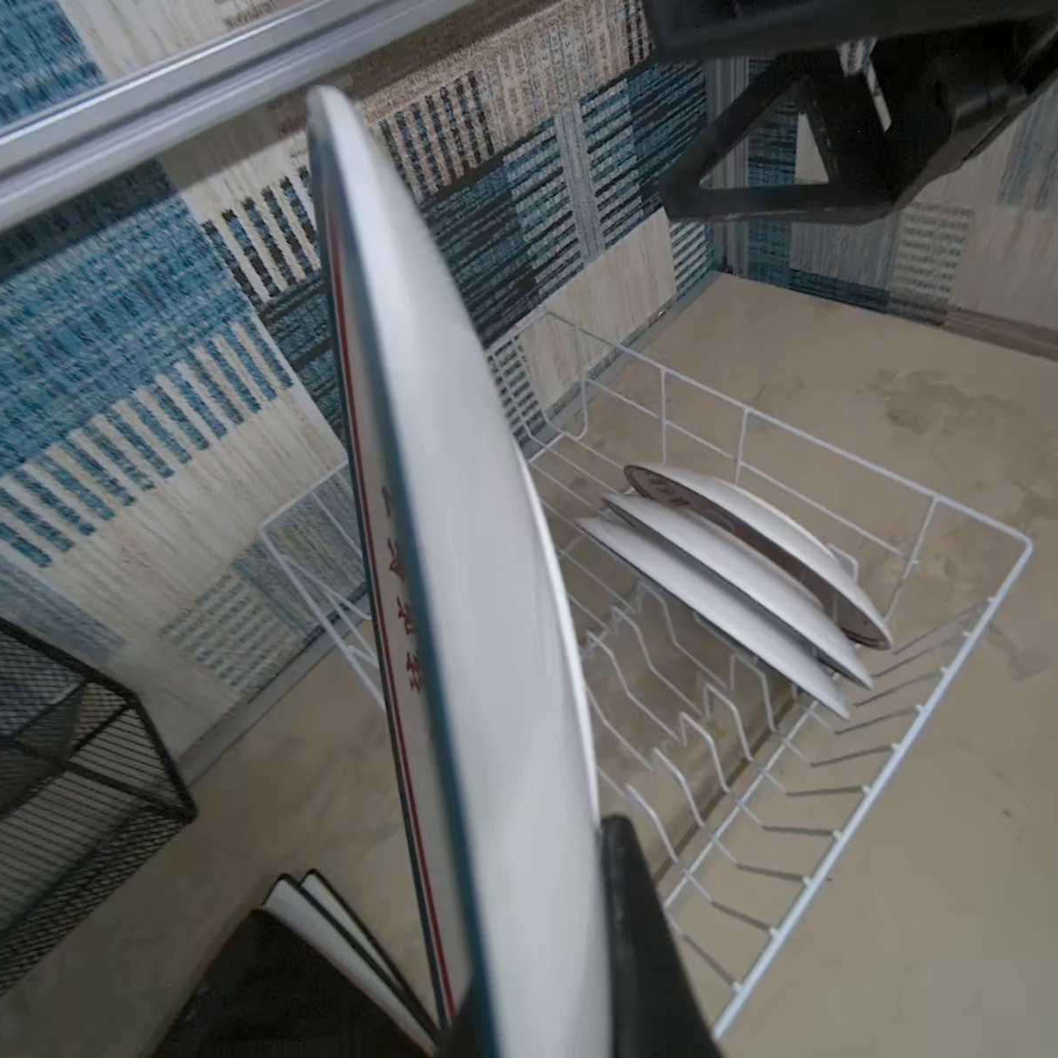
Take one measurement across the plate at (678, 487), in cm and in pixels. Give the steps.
Actual size ≈ 15.5 cm
Edges: (654, 463), (884, 621)
Size in the image = √((884 - 654)² + (621 - 463)²) = 279 px
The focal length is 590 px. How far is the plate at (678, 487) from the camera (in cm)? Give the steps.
Depth = focal length · actual size / size in the image = 590 · 15.5 / 279 = 32.8 cm
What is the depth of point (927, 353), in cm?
61.8
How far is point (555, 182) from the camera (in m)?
0.582
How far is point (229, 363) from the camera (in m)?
0.436
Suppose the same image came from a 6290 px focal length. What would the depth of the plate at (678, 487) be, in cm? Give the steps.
Depth = focal length · actual size / size in the image = 6290 · 15.5 / 279 = 349.4 cm
